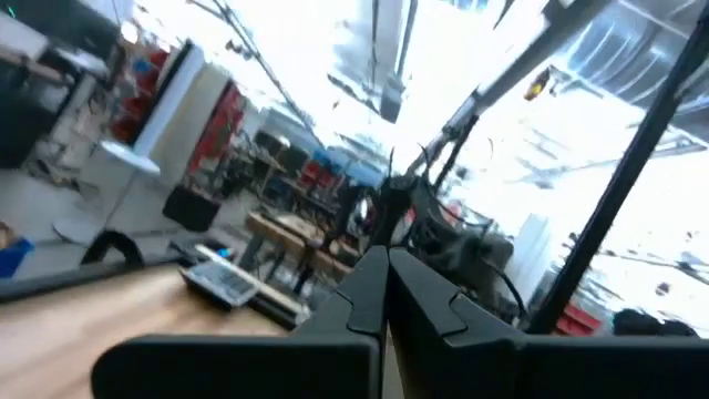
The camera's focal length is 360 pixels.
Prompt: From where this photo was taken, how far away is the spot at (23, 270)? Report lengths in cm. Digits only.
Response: 182.1

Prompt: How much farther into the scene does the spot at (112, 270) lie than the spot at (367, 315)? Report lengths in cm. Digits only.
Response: 51.2

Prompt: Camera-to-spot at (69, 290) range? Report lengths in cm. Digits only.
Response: 49.1

